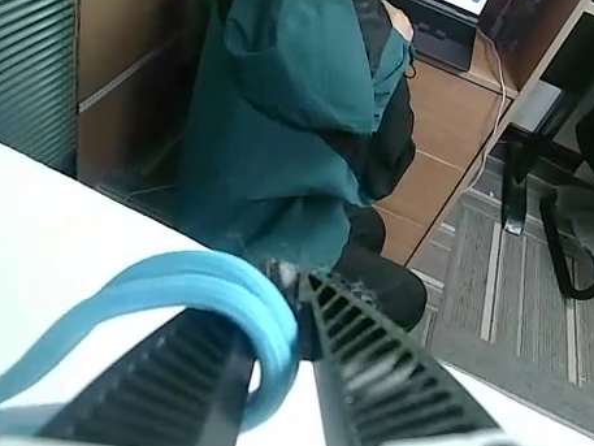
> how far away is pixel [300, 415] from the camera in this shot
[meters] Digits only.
0.406
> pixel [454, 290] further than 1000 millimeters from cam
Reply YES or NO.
YES
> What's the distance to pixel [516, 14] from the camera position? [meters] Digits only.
1.423
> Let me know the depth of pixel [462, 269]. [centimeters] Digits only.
178.7
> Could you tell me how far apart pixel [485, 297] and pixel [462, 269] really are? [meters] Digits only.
0.109
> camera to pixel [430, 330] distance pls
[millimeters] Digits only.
1567
